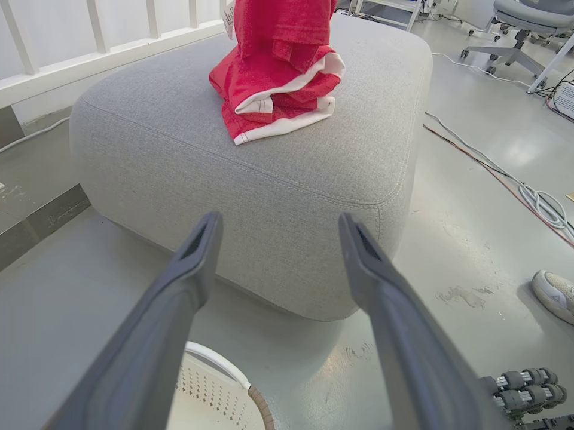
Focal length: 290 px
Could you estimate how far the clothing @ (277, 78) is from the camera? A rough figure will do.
About 0.36 metres

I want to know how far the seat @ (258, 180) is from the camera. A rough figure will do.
About 0.36 metres

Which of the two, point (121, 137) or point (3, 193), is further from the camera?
Point (3, 193)

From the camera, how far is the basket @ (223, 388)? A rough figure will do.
About 0.38 metres

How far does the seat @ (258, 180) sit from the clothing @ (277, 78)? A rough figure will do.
About 0.13 metres

